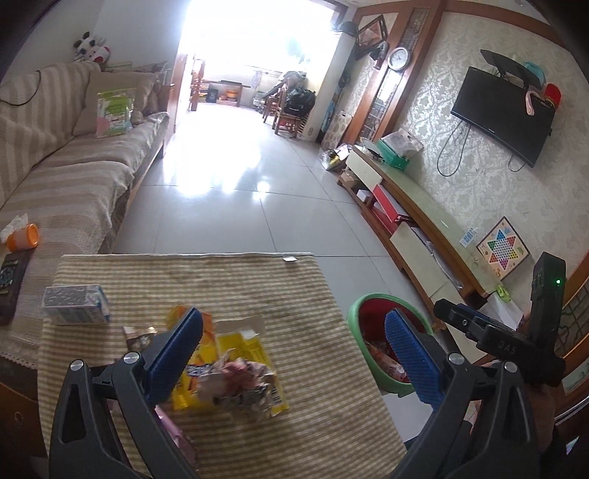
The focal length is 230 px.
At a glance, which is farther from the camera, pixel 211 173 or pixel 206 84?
pixel 206 84

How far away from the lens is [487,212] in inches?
41.74

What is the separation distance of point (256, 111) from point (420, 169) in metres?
3.162

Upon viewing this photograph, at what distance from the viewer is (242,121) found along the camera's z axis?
2795mm

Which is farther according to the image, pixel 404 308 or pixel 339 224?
pixel 339 224

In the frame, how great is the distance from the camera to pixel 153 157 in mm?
1045

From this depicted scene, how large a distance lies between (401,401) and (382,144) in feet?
6.120

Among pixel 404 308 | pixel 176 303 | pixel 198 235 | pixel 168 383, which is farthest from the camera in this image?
pixel 198 235

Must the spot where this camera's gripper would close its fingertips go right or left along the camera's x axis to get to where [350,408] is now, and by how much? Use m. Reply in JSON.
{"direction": "right", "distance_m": 0.083}

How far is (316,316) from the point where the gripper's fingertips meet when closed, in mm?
264

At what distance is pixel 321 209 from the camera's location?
157.8 cm

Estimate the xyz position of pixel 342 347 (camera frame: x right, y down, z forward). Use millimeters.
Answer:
(79, 164, 344)

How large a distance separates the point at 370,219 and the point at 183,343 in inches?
64.65

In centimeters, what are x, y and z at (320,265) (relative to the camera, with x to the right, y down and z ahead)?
(13.1, 9.0, 115.6)

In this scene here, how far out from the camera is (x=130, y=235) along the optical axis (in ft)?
2.886

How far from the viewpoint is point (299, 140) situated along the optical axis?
278.0 centimetres

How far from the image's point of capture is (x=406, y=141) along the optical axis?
161.9 cm

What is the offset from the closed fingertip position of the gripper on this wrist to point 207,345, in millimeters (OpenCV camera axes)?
(-110, 87, 121)

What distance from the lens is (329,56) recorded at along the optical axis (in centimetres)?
207.1

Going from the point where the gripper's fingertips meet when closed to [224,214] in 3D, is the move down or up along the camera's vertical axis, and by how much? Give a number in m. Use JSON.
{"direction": "up", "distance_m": 0.220}

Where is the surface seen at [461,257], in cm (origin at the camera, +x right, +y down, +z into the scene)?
(84.4, 4.7, 92.1)

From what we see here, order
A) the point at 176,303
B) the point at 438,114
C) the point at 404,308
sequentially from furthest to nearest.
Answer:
1. the point at 438,114
2. the point at 404,308
3. the point at 176,303

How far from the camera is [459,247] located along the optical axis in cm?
99.9

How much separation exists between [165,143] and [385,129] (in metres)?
1.939

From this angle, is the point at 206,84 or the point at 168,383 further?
the point at 206,84

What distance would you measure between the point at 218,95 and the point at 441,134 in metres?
3.857

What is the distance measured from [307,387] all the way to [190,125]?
279.9 cm
